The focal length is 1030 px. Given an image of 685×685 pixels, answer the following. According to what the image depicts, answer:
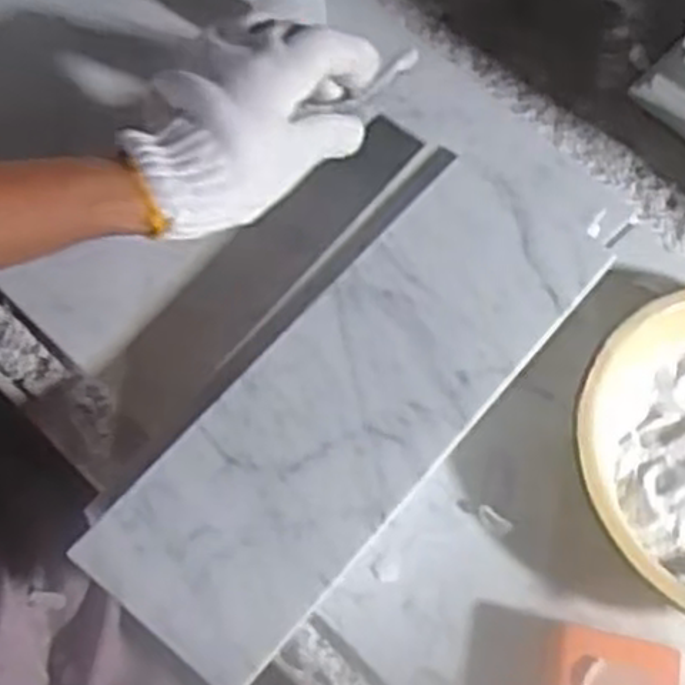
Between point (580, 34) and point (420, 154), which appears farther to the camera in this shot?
point (580, 34)

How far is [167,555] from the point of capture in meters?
0.47

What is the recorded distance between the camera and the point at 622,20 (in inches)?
28.25

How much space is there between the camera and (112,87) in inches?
25.68

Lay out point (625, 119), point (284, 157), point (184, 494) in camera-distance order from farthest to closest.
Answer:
point (625, 119)
point (284, 157)
point (184, 494)

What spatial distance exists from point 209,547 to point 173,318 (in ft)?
0.52

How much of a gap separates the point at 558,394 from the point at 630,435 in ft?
0.15

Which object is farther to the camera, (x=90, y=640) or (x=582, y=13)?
(x=582, y=13)

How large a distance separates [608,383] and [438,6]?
30.3 cm

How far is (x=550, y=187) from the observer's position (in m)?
0.58

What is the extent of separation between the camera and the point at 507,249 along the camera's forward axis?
0.55m

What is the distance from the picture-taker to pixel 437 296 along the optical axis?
1.778 ft

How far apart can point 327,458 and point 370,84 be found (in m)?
0.21

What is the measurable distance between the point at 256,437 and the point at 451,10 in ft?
1.20

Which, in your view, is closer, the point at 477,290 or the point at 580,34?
the point at 477,290

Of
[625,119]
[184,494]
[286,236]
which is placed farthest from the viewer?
[625,119]

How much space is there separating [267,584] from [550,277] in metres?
0.22

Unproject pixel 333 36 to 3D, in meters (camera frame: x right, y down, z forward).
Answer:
(-0.005, -0.152, 0.532)

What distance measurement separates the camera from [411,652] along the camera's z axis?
0.50 metres

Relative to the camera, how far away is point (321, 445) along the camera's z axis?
49.6cm

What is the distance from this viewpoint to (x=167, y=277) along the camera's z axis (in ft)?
1.96

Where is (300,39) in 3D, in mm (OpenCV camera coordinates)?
(-21, -150, 529)

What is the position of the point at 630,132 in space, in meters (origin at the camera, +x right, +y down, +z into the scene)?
(0.183, -0.133, 0.672)
